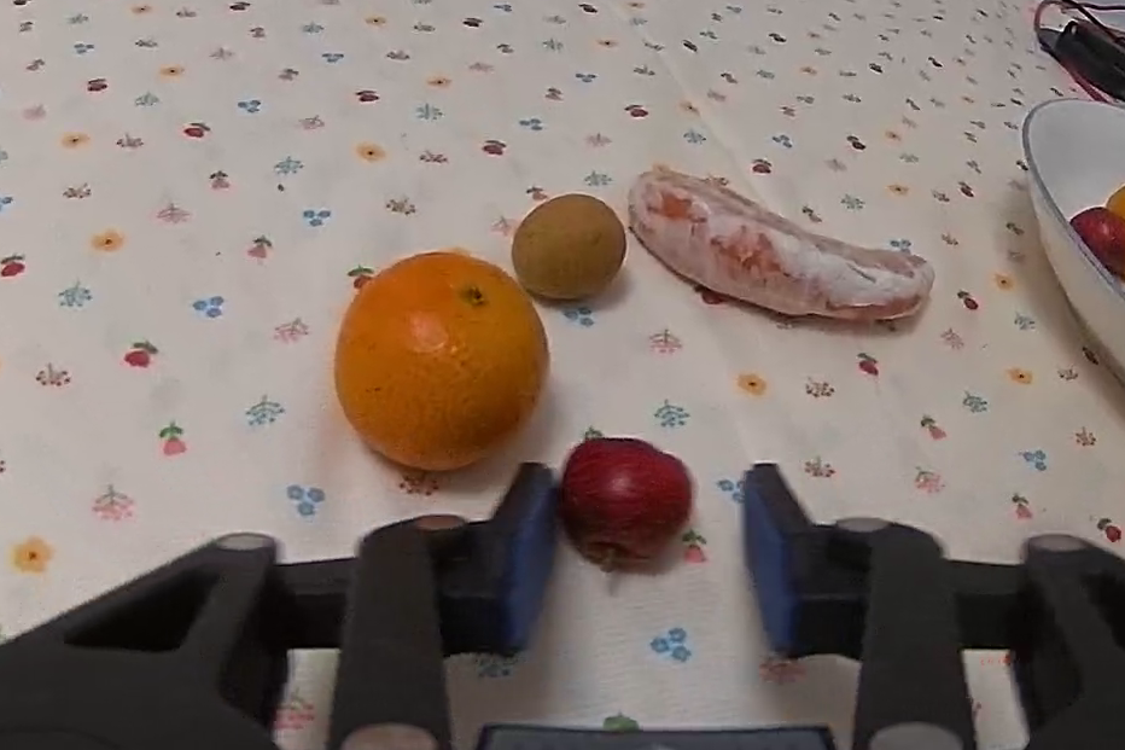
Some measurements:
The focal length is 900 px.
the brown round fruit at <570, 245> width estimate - 2.8 cm.
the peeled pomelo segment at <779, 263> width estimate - 2.4 cm.
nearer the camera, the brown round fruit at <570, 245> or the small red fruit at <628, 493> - The small red fruit.
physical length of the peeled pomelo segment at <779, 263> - 8.6 cm.
